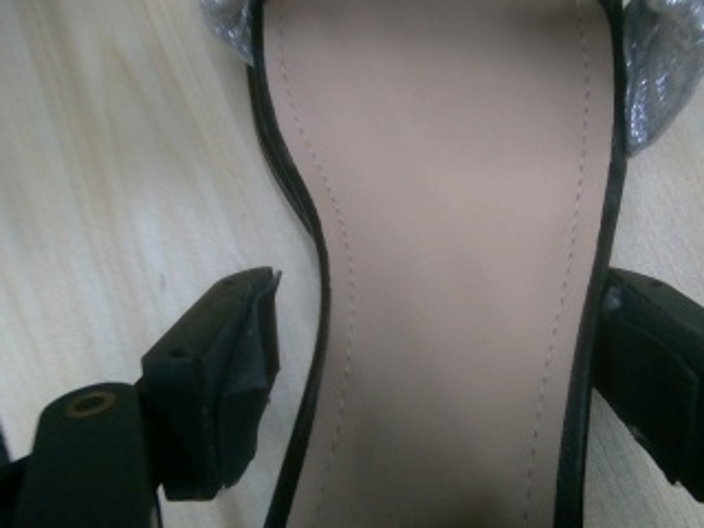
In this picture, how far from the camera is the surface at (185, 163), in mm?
Approximately 126 mm
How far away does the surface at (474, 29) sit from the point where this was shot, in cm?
Approximately 9.1 cm
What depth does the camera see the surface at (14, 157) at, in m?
Approximately 0.137 m
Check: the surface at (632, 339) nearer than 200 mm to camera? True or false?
True
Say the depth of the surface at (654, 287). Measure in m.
Approximately 0.078 m
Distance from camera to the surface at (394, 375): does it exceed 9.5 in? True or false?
False
